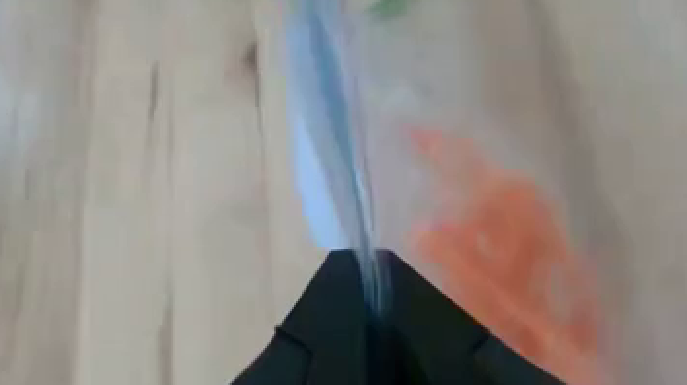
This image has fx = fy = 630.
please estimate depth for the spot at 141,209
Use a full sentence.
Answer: In this image, the depth of the spot at 141,209 is roughly 0.280 metres.
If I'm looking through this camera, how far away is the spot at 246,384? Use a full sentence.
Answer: The spot at 246,384 lies at roughly 0.064 metres from the camera.
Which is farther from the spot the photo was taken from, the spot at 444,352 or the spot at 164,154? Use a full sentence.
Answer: From the camera's viewpoint, the farther of the spot at 444,352 and the spot at 164,154 is the spot at 164,154.
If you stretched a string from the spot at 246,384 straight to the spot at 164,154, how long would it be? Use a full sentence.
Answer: The Euclidean distance from the spot at 246,384 to the spot at 164,154 measures 0.240 metres.
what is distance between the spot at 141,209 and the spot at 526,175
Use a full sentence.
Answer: The vector from the spot at 141,209 to the spot at 526,175 has a length of 0.164 metres.
